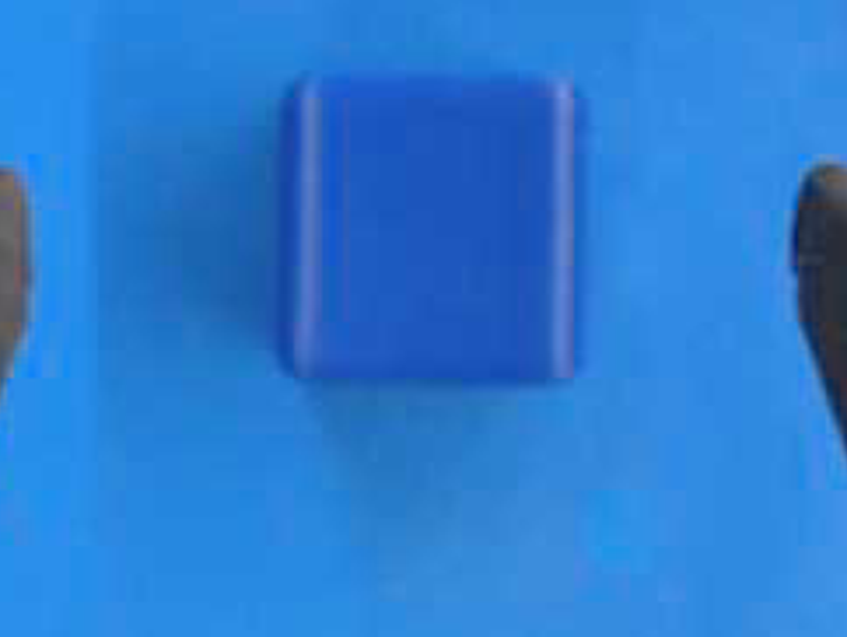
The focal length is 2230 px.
how wide is the blue block seen at column 428, row 229, more than 24 millimeters? yep
How far into the scene is the blue block seen at column 428, row 229, counting from the camera (millimetres)? Number only. 297
